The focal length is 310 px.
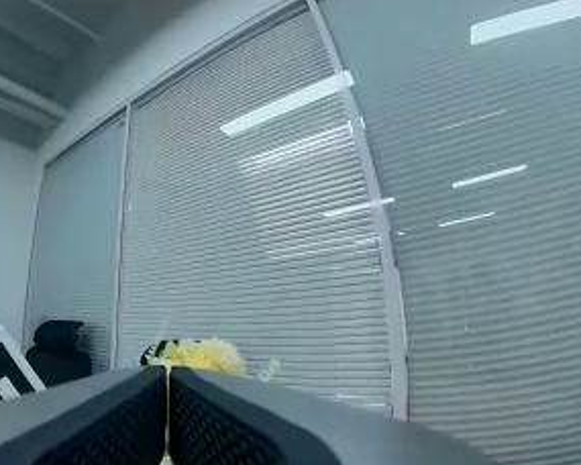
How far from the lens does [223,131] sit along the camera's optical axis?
1.143m

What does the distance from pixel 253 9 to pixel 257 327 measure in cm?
129.7

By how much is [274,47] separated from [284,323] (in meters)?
1.015

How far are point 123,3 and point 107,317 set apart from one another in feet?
7.681

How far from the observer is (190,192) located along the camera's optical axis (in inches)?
44.88

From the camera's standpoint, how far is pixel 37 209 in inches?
64.39

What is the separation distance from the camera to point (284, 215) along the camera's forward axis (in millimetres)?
978

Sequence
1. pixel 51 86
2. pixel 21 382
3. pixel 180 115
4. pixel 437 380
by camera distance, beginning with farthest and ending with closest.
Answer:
pixel 51 86, pixel 180 115, pixel 437 380, pixel 21 382

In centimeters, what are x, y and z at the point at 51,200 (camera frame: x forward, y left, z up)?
(157.3, 152.0, 20.4)

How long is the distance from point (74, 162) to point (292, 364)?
1717 millimetres

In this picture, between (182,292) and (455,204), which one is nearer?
(455,204)

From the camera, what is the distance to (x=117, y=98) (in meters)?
1.480

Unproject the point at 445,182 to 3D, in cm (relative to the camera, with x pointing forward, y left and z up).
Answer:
(82.8, -41.0, 12.4)

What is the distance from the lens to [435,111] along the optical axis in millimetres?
866

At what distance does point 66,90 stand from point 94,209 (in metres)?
1.337

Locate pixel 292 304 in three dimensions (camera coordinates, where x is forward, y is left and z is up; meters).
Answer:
(0.909, -0.011, -0.208)

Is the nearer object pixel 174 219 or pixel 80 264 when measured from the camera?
pixel 174 219

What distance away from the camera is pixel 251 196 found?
1036 millimetres

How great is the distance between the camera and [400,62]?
36.53 inches

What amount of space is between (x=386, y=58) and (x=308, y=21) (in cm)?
37.2

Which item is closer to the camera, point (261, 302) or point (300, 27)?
point (261, 302)

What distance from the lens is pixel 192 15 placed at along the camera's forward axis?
136.9 centimetres

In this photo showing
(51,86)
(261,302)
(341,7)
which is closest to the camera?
(261,302)
